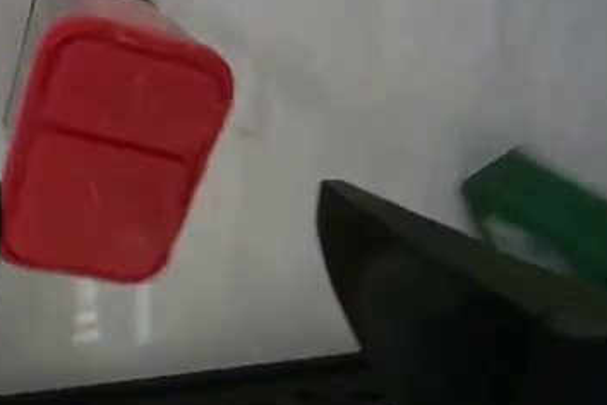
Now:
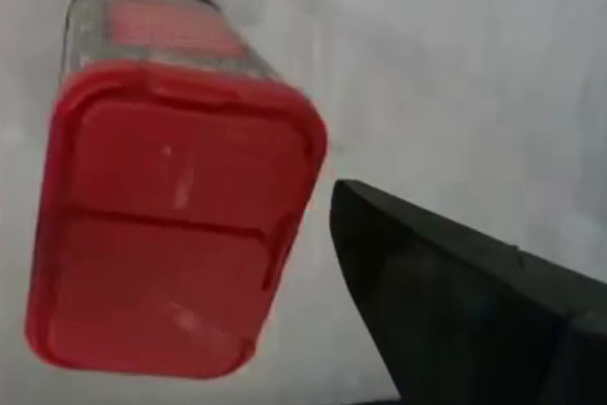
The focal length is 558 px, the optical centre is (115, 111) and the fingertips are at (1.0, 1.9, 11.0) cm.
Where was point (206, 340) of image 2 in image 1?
[132, 245]
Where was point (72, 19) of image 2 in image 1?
[40, 0]
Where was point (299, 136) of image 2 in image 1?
[215, 85]
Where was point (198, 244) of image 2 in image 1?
[135, 160]
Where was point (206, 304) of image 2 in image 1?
[135, 213]
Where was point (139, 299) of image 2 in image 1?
[88, 204]
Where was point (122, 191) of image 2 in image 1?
[84, 113]
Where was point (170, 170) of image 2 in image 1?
[120, 98]
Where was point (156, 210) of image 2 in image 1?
[107, 130]
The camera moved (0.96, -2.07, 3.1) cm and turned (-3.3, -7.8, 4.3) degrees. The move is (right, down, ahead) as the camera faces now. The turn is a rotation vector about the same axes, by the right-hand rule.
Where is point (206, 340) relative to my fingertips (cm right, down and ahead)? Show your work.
In image 1: (132, 245)
Lens distortion: small
With the camera's turn undone = (132, 245) rotated by (3.3, 7.8, -4.3) degrees = (217, 209)
Disparity in y = 209 - 340 = -131 px
Pixels from centre = 209 - 111 = 98 px
Depth = (focal length * move down - pixels from centre * move ahead) / disparity = (558 * (-2.07) - 98 * 3.1) / (-131) = (-1155.06 - 303.8) / (-131) = -1458.86 / (-131) = 11.1 cm
Right of the camera = (x - centre x) * depth / focal length = (206 - 115) * 11.1 / 558 = 1.8 cm
Down from the camera = (y - centre y) * depth / focal length = (340 - 111) * 11.1 / 558 = 4.6 cm
Offset = (right, down, depth) - fingertips = (1.8, 4.6, 11.1) - (1.0, 1.9, 11.0) = (0.8, 2.7, 0.1) cm
Between the fingers? no
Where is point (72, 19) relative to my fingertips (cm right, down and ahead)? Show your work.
In image 1: (40, 0)
Lens distortion: small
With the camera's turn undone = (40, 0) rotated by (3.3, 7.8, -4.3) degrees = (107, -29)
Disparity in y = -29 - 19 = -48 px
Pixels from centre = -29 - 111 = -140 px
Depth = (focal length * move down - pixels from centre * move ahead) / disparity = (558 * (-2.07) - (-140) * 3.1) / (-48) = (-1155.06 - (-434)) / (-48) = -721.06 / (-48) = 15.0 cm
Right of the camera = (x - centre x) * depth / focal length = (72 - 115) * 15.0 / 558 = -1.2 cm
Down from the camera = (y - centre y) * depth / focal length = (19 - 111) * 15.0 / 558 = -2.5 cm
Offset = (right, down, depth) - fingertips = (-1.2, -2.5, 15.0) - (1.0, 1.9, 11.0) = (-2.2, -4.4, 4.0) cm
Between the fingers? no
